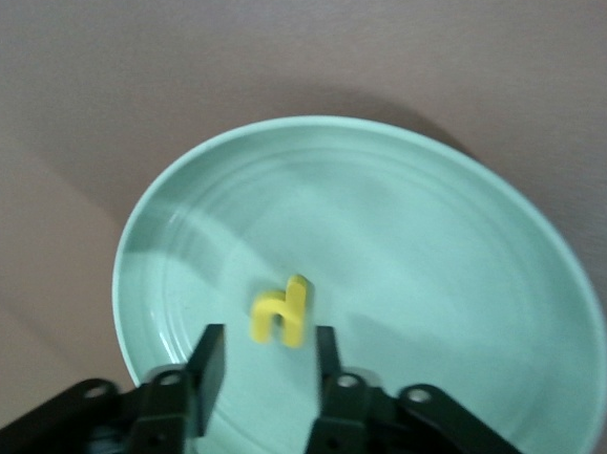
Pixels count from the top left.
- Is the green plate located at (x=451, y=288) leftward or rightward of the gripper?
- Right
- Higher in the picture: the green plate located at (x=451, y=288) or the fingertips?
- The green plate located at (x=451, y=288)
